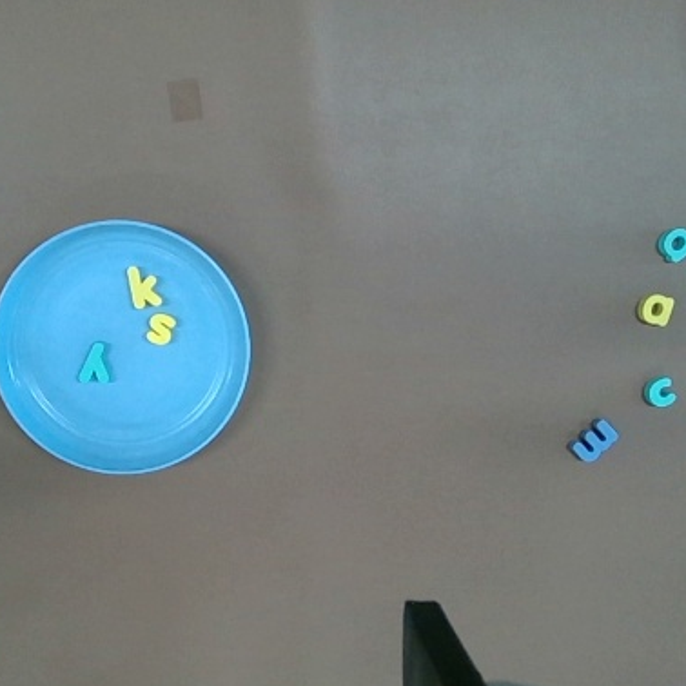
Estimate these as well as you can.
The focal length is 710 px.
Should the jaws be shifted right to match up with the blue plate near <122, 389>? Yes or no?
No.
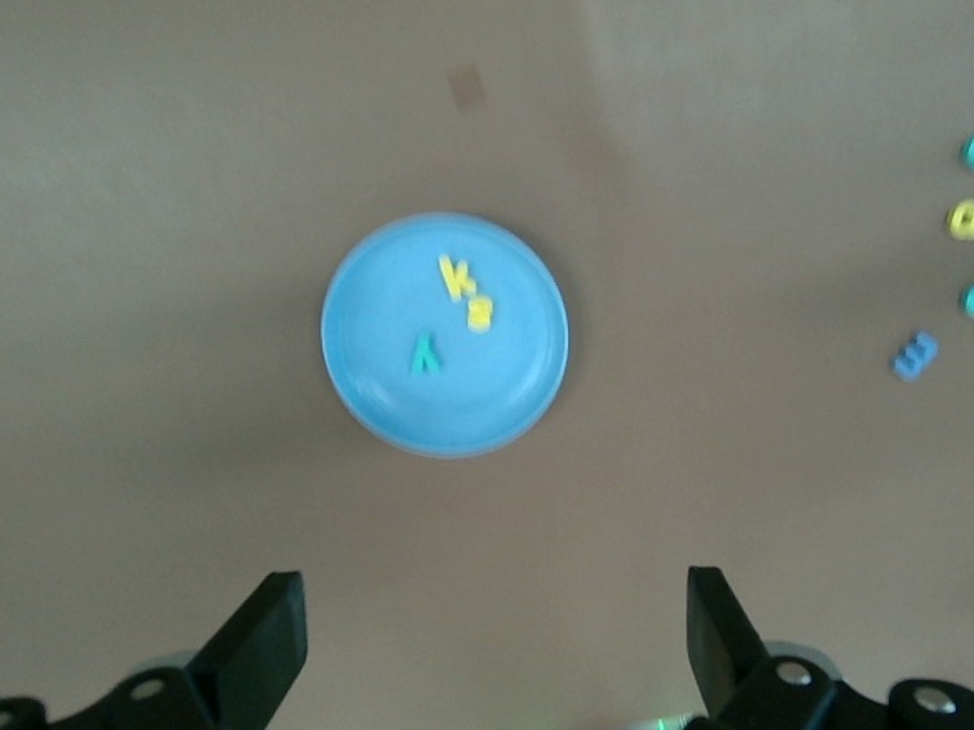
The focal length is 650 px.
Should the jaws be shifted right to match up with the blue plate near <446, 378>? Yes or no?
No.
